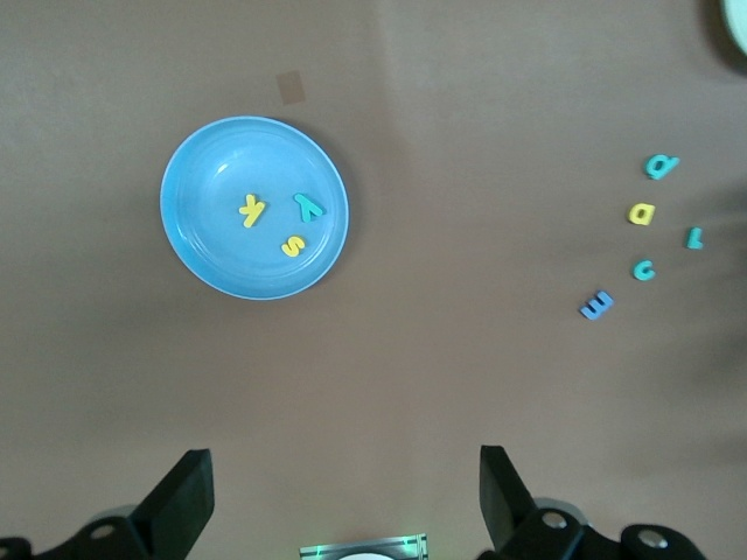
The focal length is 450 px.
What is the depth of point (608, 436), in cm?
64.1
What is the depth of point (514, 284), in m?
0.552
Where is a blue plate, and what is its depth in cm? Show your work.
Pixel: (206, 222)
Edge pixels: (160, 207), (348, 207)
Apparent size = 348 - 160 = 188 px
Actual size ≈ 19.6 cm
Depth = focal length · actual size / apparent size = 450 · 19.6 / 188 = 46.9 cm
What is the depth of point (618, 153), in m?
0.503
